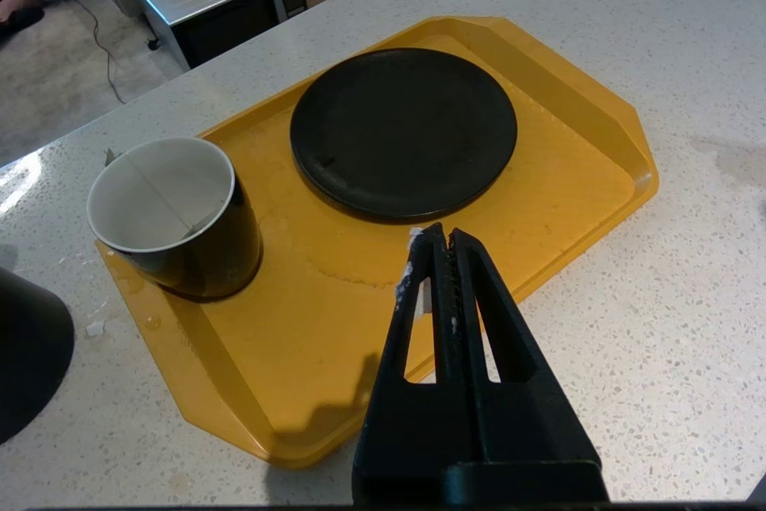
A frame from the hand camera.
Kindly provide the distance between the black plate at [405, 121] and the black mug at [171, 217]. Answer in centimetres.

Around 21.5 centimeters.

Which of the yellow tray at [266, 353] or the black plate at [405, 121] is the shorter distance from the camera?

The yellow tray.

Would the black plate at [405, 121] make it through a 8 centimeters-wide passage?

No.

